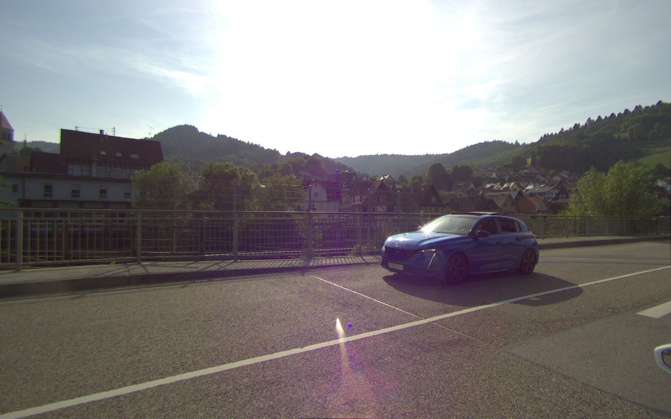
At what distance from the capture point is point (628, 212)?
2267 cm

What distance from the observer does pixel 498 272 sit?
8470 mm

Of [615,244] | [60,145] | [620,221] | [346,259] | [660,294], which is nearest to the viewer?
[660,294]

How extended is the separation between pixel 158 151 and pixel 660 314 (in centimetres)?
7082

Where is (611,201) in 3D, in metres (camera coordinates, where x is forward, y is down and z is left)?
(22.60, -0.68, -17.92)

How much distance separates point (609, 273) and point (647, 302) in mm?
3161

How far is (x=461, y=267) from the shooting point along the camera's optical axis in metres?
7.34

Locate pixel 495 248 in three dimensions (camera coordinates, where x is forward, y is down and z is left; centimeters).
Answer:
(769, 78, -352)

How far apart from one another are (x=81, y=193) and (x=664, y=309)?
62.4 meters

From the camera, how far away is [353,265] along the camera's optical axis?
906cm

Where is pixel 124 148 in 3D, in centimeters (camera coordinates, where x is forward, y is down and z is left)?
(6045, -1081, 3753)

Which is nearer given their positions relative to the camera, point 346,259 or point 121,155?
point 346,259

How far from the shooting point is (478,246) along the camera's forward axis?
7.44 metres

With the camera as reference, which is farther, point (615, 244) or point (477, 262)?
point (615, 244)

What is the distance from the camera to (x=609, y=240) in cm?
1819

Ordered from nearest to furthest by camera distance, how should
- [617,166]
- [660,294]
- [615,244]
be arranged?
[660,294]
[615,244]
[617,166]

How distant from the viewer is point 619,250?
553 inches

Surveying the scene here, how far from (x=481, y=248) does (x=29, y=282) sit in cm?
844

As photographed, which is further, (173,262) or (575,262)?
(575,262)

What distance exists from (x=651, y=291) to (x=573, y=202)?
2232cm

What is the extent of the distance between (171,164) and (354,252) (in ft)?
136

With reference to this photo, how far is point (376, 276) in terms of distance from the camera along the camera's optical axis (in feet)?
24.1

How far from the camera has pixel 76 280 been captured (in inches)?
240
